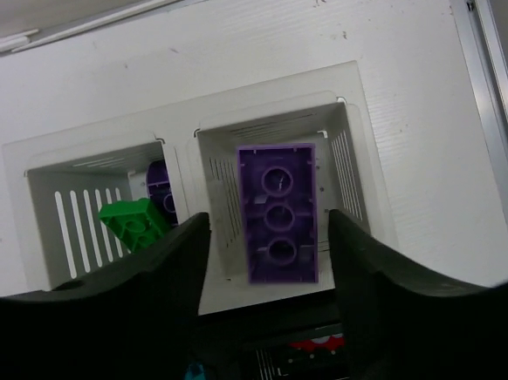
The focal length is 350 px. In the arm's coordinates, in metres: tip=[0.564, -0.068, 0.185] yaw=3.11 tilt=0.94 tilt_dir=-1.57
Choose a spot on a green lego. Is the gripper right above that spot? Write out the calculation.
Green lego: pixel (136, 222)
Where the gripper would land: (269, 217)
Error right in the picture: about -0.086 m
Error up in the picture: about -0.006 m
Picture right, in the arm's axes = (cos(yaw), sin(yaw)) = (cos(3.11), sin(3.11)) = (-1.000, 0.032)
Picture up, in the arm's axes = (-sin(yaw), cos(yaw)) = (-0.032, -1.000)
Move = error right * picture right + error up * picture up = -0.086 * (-1.000, 0.032) + (-0.006) * (-0.032, -1.000) = (0.086, 0.003) m
Target = tip + move = (0.564, -0.068) + (0.086, 0.003) = (0.650, -0.065) m
Length of the move = sqrt(0.086^2 + 0.003^2) = 0.086 m
Lined up (within 0.02 m)? 0.086 >= 0.02, so no
